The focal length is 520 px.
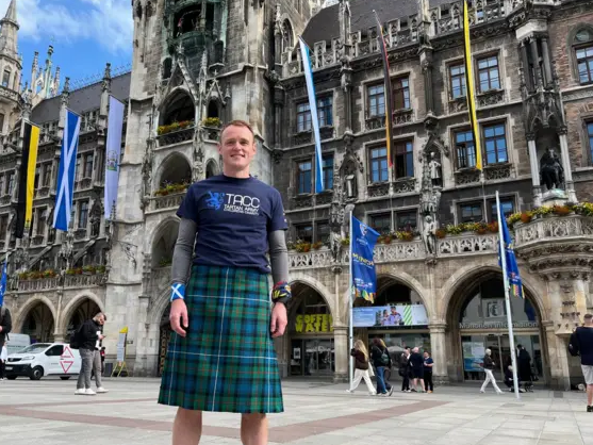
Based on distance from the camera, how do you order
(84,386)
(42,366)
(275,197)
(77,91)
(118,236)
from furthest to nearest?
(77,91)
(118,236)
(42,366)
(84,386)
(275,197)

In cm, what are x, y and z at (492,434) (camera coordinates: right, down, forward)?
(247, 268, 655)

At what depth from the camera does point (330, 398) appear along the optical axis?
42.5 feet

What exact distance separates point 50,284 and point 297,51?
67.7ft

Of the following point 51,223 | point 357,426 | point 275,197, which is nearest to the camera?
point 275,197

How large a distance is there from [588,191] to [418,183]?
22.7 ft

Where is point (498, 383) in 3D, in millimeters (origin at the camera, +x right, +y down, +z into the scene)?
(8341, 6660, 21456)

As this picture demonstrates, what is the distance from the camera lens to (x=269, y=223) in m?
3.24

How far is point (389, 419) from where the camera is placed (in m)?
8.05

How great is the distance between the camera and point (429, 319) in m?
21.0

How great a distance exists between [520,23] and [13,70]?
133ft

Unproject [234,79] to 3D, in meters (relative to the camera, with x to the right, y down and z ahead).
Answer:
(-3.40, -7.88, 28.41)

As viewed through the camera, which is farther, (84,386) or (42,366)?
(42,366)

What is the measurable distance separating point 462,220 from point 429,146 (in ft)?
12.9

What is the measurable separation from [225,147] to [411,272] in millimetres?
19256

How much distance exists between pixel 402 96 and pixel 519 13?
6.19 m

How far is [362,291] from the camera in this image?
56.7 ft

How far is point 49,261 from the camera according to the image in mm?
34745

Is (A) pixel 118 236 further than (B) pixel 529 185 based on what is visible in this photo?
Yes

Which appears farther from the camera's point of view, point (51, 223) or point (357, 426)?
point (51, 223)

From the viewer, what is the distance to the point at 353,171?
26.5m

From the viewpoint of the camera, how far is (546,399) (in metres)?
14.0

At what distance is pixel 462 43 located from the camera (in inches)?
999
